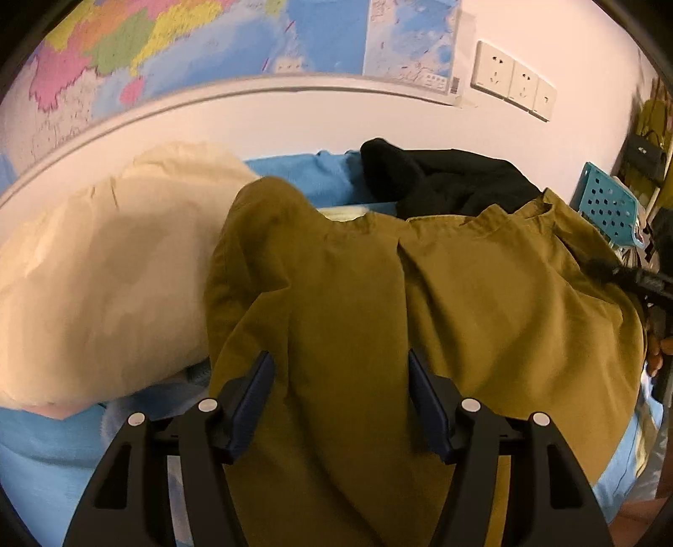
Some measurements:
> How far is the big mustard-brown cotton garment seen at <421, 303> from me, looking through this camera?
Seen from the camera, the big mustard-brown cotton garment seen at <421, 303> lies at a depth of 0.150 m.
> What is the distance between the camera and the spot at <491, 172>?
The spot at <491, 172> appears at a camera distance of 0.357 m.
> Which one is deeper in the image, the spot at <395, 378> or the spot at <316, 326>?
Of the spot at <316, 326> and the spot at <395, 378>, the more distant from the viewpoint is the spot at <316, 326>.
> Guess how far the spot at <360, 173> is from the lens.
The camera sees the spot at <360, 173> at a depth of 0.329 m.
